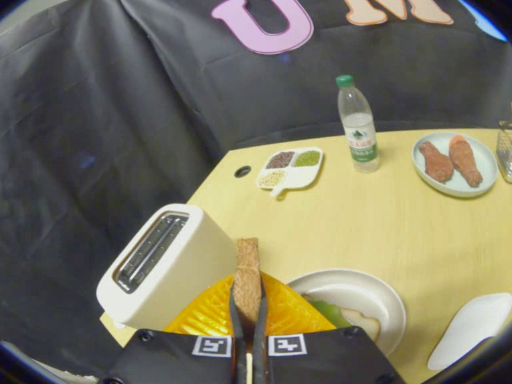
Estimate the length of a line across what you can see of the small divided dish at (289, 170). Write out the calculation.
True size: about 17.4 cm
Edge pixels: (256, 179), (322, 161)
Apparent size = sqrt((322 - 256)^2 + (179 - 161)^2) = 68 px
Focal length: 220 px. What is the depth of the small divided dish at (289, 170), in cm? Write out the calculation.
Distance = focal length * true size / apparent size = 220 * 17.4 / 68 = 56.3 cm
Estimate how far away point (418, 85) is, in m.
0.41
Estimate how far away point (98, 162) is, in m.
0.62
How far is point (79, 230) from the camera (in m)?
0.57
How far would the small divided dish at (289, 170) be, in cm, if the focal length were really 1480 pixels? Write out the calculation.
Distance = focal length * true size / apparent size = 1480 * 17.4 / 68 = 378.7 cm
